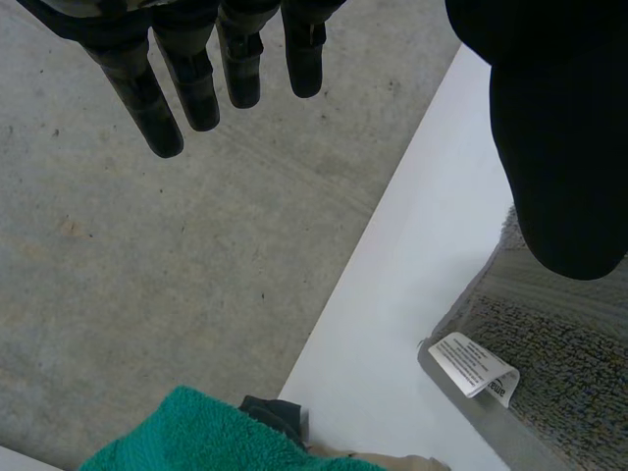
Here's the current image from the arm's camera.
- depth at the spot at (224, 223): 61 centimetres
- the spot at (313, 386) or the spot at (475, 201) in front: the spot at (475, 201)
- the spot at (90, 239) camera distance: 58 centimetres
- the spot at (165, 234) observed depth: 60 centimetres
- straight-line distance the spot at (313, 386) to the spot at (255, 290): 19 centimetres
